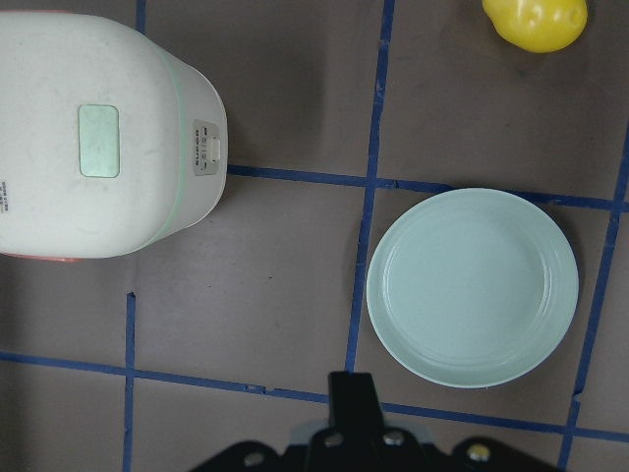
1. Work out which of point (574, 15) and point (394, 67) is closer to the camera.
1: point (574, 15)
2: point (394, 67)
1
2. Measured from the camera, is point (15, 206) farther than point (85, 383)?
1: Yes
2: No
2
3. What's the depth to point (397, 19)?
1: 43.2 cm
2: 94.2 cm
1
